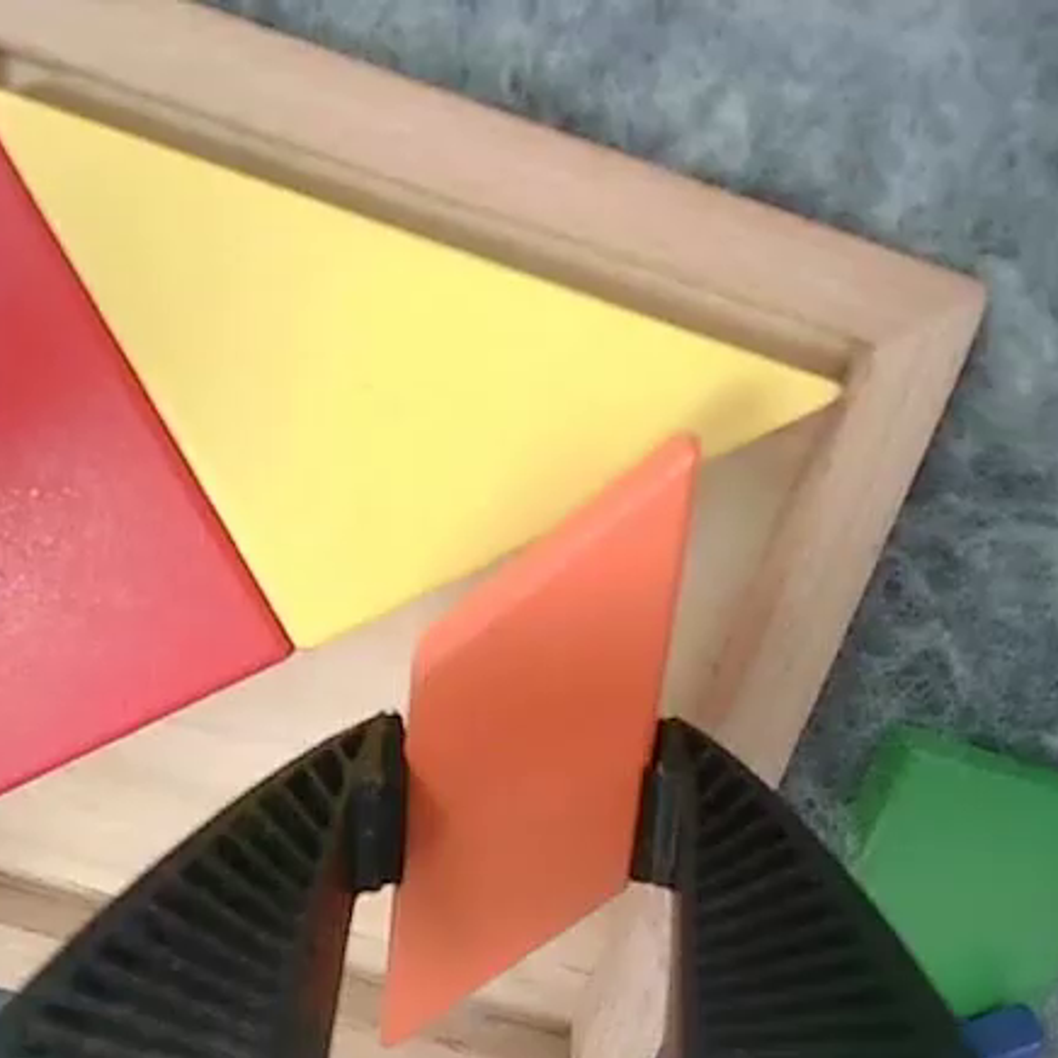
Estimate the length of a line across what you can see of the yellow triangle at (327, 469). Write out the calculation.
Real size ≈ 4.8 cm
Endpoints: (277, 613), (411, 233)
Size in pixels = sqrt((411 - 277)^2 + (613 - 233)^2) = 403 px
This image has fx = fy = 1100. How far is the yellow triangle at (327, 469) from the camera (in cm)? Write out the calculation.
Distance from the camera = focal length * real size / size in pixels = 1100 * 4.8 / 403 = 13.1 cm
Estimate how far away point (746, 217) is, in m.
0.119
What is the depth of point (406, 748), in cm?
11.9
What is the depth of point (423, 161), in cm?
11.8
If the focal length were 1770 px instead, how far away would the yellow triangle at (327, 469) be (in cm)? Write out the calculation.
Distance from the camera = focal length * real size / size in pixels = 1770 * 4.8 / 403 = 21.1 cm
